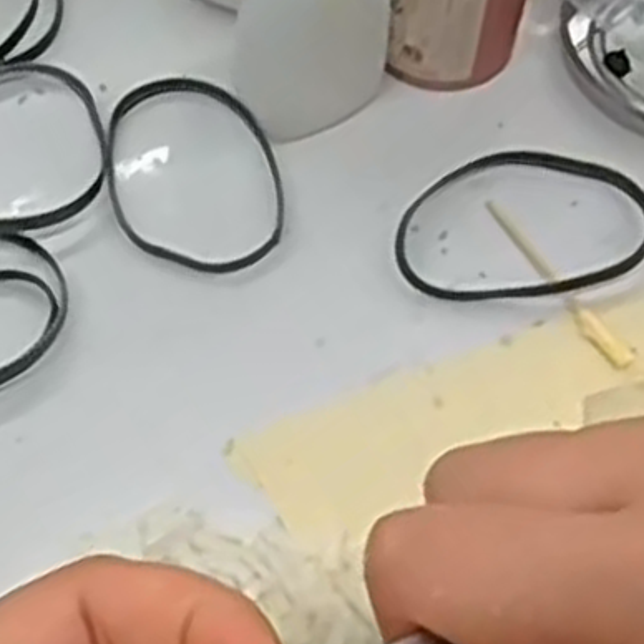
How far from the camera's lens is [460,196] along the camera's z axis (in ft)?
1.132

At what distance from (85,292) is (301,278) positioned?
58 mm

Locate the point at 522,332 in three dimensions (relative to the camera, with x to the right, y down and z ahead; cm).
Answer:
(5.1, 0.3, 32.2)

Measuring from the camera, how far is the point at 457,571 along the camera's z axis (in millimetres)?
178

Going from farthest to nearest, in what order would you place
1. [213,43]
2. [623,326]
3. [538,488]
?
[213,43], [623,326], [538,488]

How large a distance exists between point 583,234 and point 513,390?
5.4cm

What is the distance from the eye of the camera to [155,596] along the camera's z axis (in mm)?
183

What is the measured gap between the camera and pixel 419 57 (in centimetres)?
35.5

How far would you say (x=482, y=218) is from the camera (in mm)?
341

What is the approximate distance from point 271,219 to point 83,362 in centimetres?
6.7

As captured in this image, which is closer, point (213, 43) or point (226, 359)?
point (226, 359)

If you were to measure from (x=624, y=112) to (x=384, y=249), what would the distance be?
0.087 metres

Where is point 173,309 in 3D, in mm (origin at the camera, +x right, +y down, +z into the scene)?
(-39, -3, 317)

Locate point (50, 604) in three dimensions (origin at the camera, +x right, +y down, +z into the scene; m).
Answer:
(-0.042, 0.044, 0.186)

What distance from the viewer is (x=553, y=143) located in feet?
1.171

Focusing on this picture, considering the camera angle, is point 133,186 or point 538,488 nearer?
point 538,488

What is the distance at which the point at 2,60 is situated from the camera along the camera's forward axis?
0.355m

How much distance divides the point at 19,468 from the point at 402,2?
16.5 cm

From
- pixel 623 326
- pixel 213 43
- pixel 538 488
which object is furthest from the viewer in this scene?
pixel 213 43

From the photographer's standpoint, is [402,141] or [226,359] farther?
[402,141]

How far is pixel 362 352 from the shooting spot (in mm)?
316

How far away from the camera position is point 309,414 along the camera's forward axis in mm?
307

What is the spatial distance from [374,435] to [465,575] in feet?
0.419
